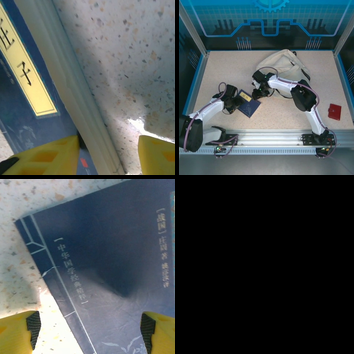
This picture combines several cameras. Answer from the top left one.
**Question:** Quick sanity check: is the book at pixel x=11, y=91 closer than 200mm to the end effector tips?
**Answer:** yes

